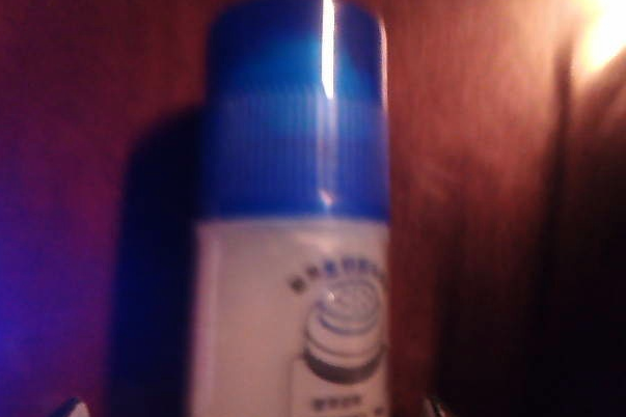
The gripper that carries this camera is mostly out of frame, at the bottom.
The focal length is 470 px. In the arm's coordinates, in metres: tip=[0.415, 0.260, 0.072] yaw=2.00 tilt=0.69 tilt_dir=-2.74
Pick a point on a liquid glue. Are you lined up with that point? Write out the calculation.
Liquid glue: at (290, 393)
Where the gripper would land if lowered vertically: (255, 404)
Gap right in the picture: about 0.007 m
Gap up in the picture: about 0.005 m
Picture right, in the arm's axes = (cos(yaw), sin(yaw)) = (cos(2.00), sin(2.00)) = (-0.416, 0.909)
Picture up, in the arm's axes = (-sin(yaw), cos(yaw)) = (-0.909, -0.416)
Move = gap right * picture right + gap up * picture up = 0.007 * (-0.416, 0.909) + 0.005 * (-0.909, -0.416) = (-0.007, 0.004) m
New position = tip + move = (0.415, 0.260) + (-0.007, 0.004) = (0.408, 0.264) m
Distance to move = sqrt((-0.007)^2 + 0.004^2) = 0.008 m
Lined up (within 0.02 m)? 0.008 < 0.02, so yes
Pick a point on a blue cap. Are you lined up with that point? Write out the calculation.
Blue cap: at (295, 146)
Where the gripper would land if lowered vertically: (255, 404)
Gap right in the picture: about 0.007 m
Gap up in the picture: about 0.049 m
Picture right, in the arm's axes = (cos(yaw), sin(yaw)) = (cos(2.00), sin(2.00)) = (-0.416, 0.909)
Picture up, in the arm's axes = (-sin(yaw), cos(yaw)) = (-0.909, -0.416)
Move = gap right * picture right + gap up * picture up = 0.007 * (-0.416, 0.909) + 0.049 * (-0.909, -0.416) = (-0.047, -0.014) m
New position = tip + move = (0.415, 0.260) + (-0.047, -0.014) = (0.368, 0.246) m
Distance to move = sqrt((-0.047)^2 + (-0.014)^2) = 0.049 m
Lined up (within 0.02 m)? 0.049 >= 0.02, so no
